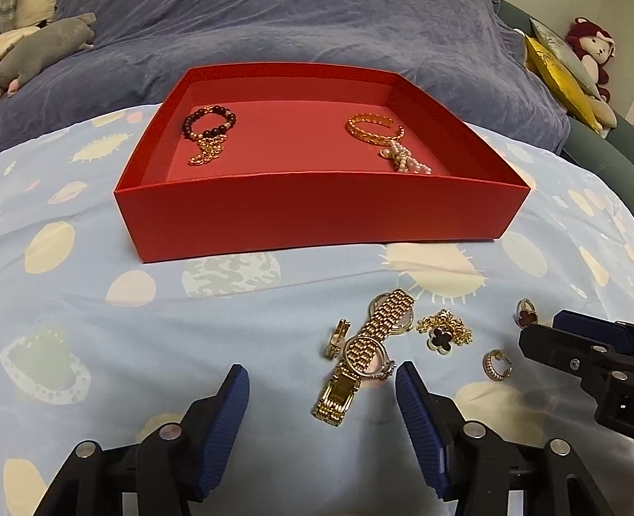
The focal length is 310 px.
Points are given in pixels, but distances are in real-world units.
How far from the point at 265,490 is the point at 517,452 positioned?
88mm

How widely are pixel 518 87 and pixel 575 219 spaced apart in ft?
3.023

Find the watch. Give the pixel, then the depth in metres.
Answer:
[365,356], 0.131 metres

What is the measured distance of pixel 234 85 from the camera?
0.294 meters

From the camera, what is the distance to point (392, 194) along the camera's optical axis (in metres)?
0.154

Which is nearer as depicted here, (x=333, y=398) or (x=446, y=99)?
(x=333, y=398)

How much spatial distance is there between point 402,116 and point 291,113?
12.5cm

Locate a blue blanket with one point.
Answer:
(302,18)

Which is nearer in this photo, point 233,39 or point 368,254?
point 368,254

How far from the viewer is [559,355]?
106 millimetres

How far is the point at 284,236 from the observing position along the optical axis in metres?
0.162

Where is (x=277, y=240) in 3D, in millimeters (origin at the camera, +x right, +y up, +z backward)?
(-21, 10, -163)

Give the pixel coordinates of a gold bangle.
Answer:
(373, 127)

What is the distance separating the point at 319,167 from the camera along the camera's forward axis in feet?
0.765

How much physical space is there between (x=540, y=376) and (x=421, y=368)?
0.081 meters

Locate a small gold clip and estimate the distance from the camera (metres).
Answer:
(337, 337), 0.127 metres

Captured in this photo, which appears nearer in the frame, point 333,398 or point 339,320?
point 333,398

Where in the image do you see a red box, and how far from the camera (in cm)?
(313, 207), 15.1 cm

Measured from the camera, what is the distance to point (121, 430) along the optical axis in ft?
0.306

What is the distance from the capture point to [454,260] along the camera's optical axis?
0.608 ft

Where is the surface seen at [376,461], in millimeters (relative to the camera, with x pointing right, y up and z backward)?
(23, -79, -101)

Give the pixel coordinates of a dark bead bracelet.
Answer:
(209, 124)

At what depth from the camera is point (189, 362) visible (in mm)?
120
